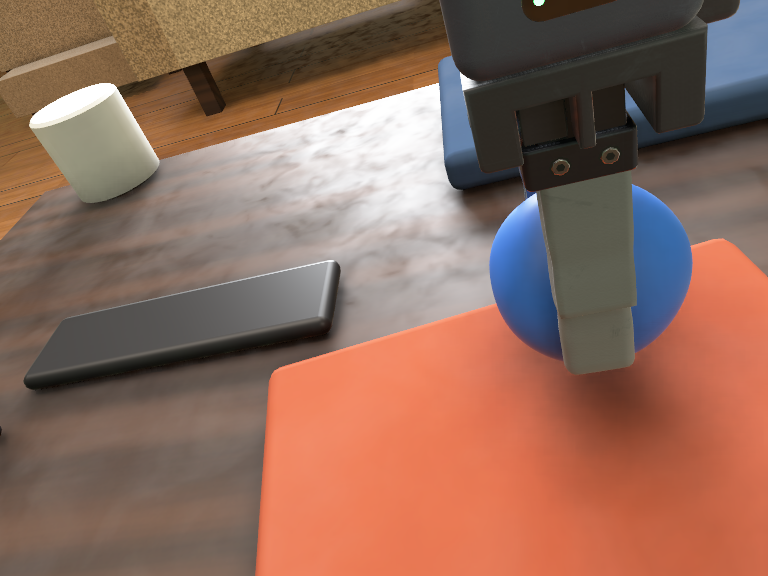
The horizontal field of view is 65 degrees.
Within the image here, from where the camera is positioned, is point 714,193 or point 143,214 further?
point 143,214

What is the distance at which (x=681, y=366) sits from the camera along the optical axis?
8.68 inches

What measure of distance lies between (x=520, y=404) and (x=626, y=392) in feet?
0.124

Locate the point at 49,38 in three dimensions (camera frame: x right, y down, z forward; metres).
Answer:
(-1.422, -1.060, 2.574)

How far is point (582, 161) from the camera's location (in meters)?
0.138

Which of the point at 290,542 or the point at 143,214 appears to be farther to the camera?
the point at 143,214

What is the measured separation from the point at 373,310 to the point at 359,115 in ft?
0.915

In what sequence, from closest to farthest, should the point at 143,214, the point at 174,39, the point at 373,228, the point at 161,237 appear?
the point at 373,228, the point at 161,237, the point at 143,214, the point at 174,39

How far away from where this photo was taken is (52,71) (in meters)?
2.491

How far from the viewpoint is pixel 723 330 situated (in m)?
0.227

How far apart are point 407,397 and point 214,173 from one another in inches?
14.83

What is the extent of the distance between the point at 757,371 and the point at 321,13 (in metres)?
1.825

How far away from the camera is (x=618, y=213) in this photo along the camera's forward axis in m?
0.148

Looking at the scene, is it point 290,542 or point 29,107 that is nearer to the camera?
point 290,542

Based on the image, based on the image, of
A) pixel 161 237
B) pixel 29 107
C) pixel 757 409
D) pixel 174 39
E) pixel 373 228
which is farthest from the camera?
pixel 29 107

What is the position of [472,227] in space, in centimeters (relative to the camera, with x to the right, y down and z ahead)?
(5.4, -3.7, 36.8)

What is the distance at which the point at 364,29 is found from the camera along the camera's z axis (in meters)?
2.308

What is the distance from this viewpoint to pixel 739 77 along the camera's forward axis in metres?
0.354

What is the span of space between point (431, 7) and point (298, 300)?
2207mm

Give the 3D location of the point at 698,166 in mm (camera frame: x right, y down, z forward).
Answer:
(181, -70, 348)

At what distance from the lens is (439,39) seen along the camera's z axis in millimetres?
1961

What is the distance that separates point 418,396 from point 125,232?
36.4 cm

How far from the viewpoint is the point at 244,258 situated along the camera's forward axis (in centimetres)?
42.0
